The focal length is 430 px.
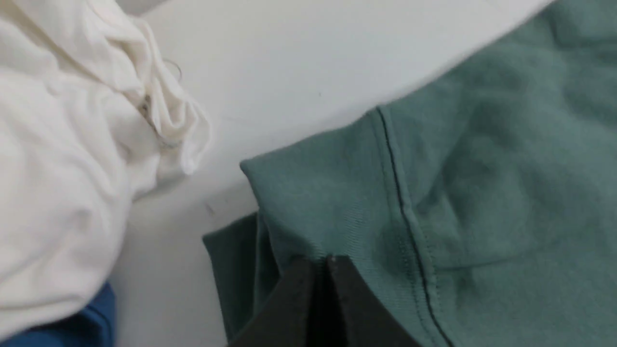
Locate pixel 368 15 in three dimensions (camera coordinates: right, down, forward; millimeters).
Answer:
(26, -76, 202)

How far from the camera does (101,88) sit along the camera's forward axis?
0.535 ft

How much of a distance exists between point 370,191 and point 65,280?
10.8 centimetres

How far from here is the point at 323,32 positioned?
20.2cm

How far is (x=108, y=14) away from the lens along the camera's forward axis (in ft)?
0.528

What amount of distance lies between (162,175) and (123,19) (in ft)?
0.203

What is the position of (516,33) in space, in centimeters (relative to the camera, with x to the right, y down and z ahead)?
(8.7, -6.2, 18.4)

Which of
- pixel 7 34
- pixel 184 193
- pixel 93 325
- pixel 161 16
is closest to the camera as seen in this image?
pixel 7 34

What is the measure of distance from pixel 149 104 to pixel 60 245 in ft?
0.206

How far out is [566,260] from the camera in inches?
5.73

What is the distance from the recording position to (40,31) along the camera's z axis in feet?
0.468

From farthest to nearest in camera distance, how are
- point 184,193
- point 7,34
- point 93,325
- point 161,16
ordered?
point 161,16
point 184,193
point 93,325
point 7,34

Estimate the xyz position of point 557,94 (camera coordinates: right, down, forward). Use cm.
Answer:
(9.2, -3.1, 16.3)

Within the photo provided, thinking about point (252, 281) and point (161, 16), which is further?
point (161, 16)

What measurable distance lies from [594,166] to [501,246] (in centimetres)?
4.4

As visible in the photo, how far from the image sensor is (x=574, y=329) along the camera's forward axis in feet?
0.472

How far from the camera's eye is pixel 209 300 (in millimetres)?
165

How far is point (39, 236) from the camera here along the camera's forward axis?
0.467ft

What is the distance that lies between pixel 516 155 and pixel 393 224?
5.0 cm

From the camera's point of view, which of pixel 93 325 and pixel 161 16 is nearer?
pixel 93 325

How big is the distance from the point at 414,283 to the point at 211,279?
0.251ft

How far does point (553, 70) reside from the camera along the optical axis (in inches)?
6.61

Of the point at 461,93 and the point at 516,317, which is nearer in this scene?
the point at 516,317
